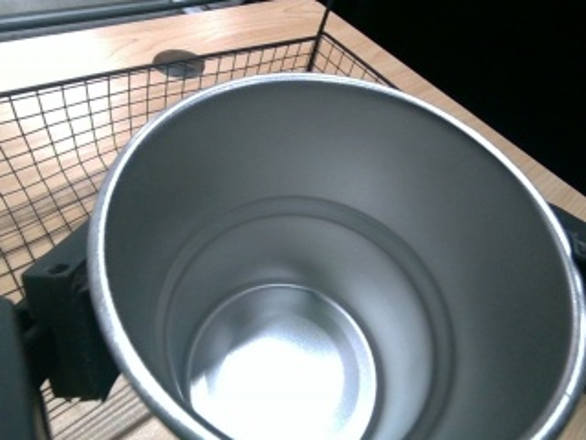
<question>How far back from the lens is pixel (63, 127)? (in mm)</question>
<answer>309 mm</answer>
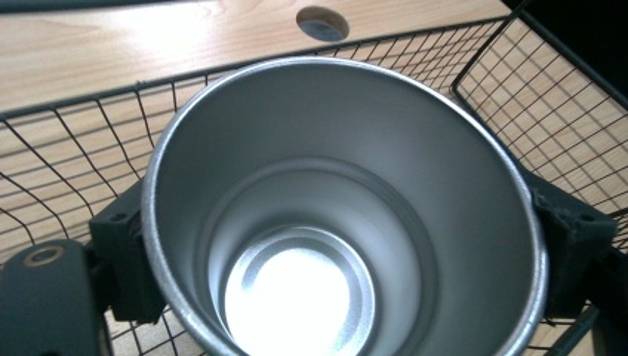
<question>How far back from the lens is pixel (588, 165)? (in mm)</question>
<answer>273 mm</answer>
